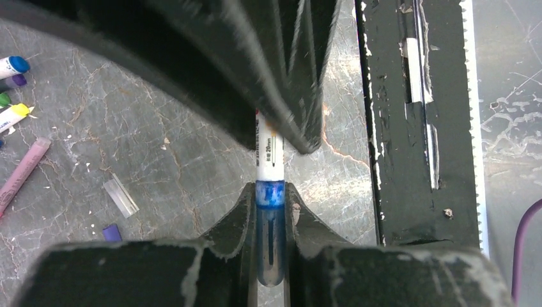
Ignoring sideways offset, the pink pen @ (40, 146) is ahead of the fingertips along the tool axis by eighty-seven millimetres.
Ignoring sideways offset, the yellow cap @ (21, 110) is ahead of the fingertips along the tool axis by one hundred fourteen millimetres.
Horizontally, the yellow cap @ (21, 110) is offset from the gripper to the left.
To be in line with the pink pen @ (40, 146), the fingertips should slide two hundred fifteen millimetres to the left.
